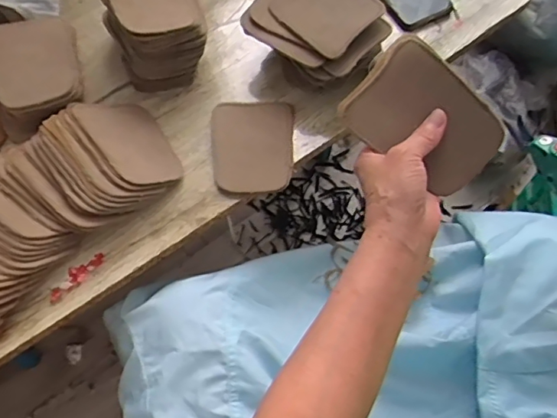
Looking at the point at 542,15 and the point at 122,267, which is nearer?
the point at 122,267

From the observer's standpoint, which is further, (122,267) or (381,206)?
(122,267)

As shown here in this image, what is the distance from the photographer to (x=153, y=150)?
1.952 feet

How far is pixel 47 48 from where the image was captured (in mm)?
585

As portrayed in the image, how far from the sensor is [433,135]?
1.415ft

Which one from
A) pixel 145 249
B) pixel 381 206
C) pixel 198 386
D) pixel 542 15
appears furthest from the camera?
pixel 542 15

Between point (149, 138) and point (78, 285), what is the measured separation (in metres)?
0.18

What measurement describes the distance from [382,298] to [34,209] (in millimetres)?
358

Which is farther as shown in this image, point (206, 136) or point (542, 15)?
point (542, 15)

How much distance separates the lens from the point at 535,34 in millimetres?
1125

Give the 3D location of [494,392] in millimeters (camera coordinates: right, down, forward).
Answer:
(216, 183, 530)

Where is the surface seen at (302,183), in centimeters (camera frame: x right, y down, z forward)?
(5.5, -5.8, 120.9)

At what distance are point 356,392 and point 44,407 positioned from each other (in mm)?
857

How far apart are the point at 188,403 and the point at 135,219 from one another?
206mm

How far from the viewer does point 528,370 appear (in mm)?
531

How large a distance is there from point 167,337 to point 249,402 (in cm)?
10.4

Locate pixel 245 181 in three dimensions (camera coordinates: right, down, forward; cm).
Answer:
(-3.7, -3.0, 58.6)

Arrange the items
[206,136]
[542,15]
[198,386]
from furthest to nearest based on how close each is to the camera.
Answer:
[542,15], [206,136], [198,386]

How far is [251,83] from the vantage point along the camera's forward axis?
2.245ft

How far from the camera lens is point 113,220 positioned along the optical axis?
1.791 ft

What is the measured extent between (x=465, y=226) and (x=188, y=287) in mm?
375

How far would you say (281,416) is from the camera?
13.37 inches

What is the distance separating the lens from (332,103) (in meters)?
0.63
